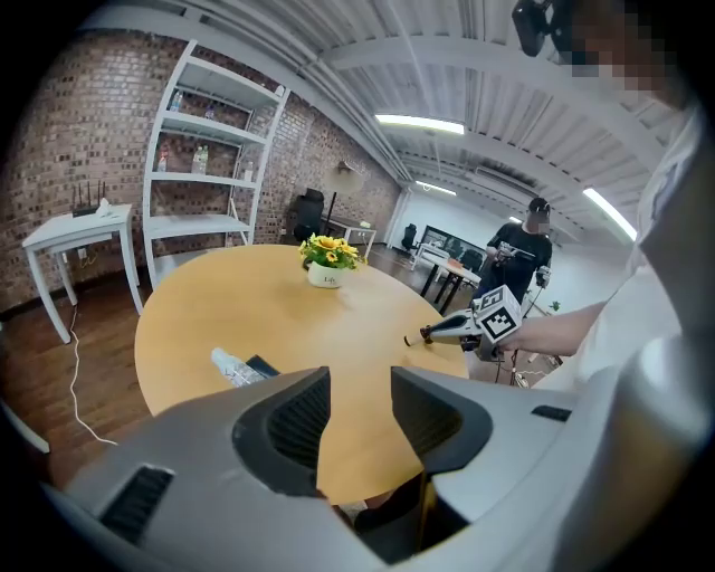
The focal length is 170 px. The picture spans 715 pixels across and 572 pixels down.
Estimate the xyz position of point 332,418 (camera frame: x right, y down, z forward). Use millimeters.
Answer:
(-46, 222, 226)

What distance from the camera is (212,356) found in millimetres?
214

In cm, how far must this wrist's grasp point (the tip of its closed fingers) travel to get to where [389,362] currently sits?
30.9

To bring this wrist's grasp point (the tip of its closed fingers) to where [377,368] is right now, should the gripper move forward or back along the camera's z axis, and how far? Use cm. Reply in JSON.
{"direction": "forward", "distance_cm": 24.1}

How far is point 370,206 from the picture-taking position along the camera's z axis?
4.571 metres

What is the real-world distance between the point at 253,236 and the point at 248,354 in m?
1.680

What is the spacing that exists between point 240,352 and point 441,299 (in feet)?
11.393

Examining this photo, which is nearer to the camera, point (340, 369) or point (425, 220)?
point (340, 369)

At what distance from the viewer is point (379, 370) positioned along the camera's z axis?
0.347m

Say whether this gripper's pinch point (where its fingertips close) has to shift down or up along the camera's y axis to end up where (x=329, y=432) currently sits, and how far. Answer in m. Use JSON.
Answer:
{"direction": "down", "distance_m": 0.178}

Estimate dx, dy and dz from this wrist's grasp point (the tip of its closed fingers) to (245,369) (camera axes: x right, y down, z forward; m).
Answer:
(-0.188, 0.084, 0.105)

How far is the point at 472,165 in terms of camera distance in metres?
3.054

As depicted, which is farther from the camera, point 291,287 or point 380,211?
point 380,211

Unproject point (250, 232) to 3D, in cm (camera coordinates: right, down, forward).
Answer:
(-113.1, -49.5, 151.9)

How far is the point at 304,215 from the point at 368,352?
8.013 ft

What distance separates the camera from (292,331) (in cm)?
36.9

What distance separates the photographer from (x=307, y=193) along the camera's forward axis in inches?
90.81

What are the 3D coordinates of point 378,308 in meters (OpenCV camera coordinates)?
(0.061, 0.099, 0.591)

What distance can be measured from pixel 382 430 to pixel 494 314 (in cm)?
28.2

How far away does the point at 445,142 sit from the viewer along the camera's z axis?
2.143 meters

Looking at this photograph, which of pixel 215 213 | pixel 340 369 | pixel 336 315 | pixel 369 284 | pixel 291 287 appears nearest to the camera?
pixel 340 369

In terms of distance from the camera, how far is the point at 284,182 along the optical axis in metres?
2.147

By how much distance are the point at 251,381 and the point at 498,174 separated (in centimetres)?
434.5

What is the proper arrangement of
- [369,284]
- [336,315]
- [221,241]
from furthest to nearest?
[221,241] > [369,284] > [336,315]

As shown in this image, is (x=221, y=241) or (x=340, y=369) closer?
(x=340, y=369)

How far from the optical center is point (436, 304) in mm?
2879

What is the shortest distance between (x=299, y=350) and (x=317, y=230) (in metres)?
2.558
